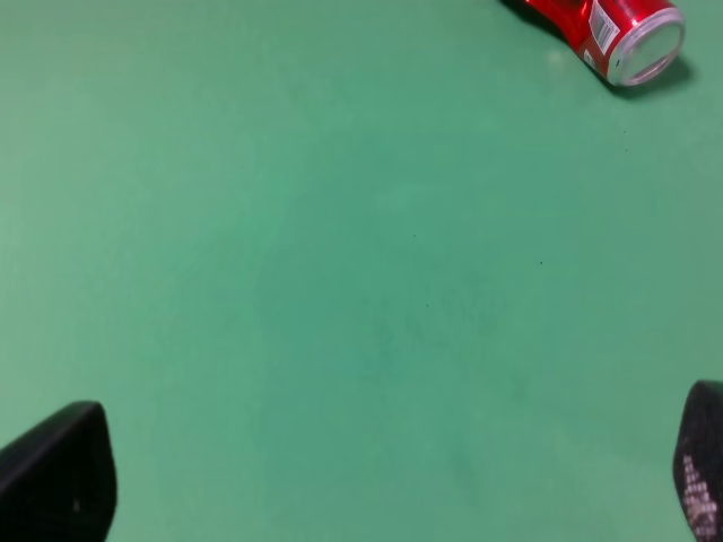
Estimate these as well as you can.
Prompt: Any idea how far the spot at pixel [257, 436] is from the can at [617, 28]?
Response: From the spot at pixel [257, 436] to the can at [617, 28] it is 306 millimeters.

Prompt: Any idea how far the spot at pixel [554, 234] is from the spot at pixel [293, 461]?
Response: From the spot at pixel [554, 234] to the spot at pixel [293, 461] it is 191 millimeters.

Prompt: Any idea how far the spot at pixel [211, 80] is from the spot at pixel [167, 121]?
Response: From the spot at pixel [211, 80] to the spot at pixel [167, 121] it is 42 millimeters.

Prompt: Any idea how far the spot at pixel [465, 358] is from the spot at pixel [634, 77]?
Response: From the spot at pixel [465, 358] to the spot at pixel [634, 77] it is 210 millimeters.

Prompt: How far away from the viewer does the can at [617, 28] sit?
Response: Looking through the camera, the can at [617, 28] is about 403 millimeters away.

